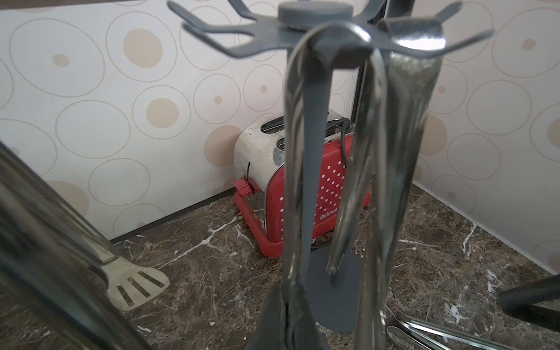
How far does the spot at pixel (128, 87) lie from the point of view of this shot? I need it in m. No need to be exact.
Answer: 0.42m
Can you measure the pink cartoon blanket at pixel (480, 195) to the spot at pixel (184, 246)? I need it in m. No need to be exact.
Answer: pink cartoon blanket not found
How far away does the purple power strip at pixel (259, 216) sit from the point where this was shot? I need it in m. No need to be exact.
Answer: not in this picture
